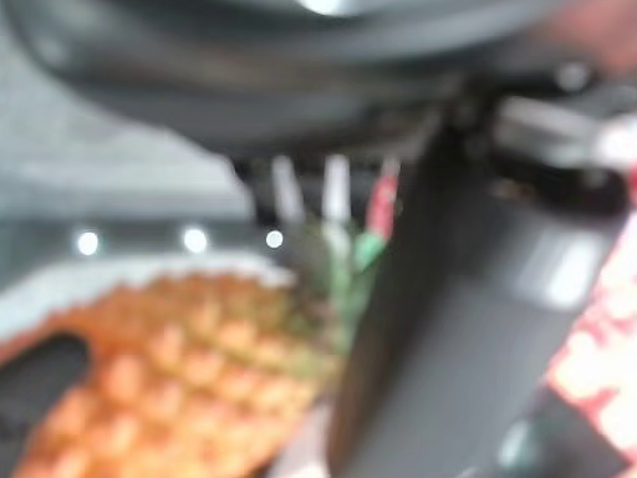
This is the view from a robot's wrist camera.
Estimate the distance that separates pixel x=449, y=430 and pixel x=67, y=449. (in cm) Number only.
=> 11.6
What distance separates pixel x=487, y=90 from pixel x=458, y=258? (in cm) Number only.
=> 1.9
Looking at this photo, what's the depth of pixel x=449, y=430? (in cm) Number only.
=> 5.1
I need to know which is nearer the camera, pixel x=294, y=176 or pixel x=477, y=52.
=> pixel x=477, y=52
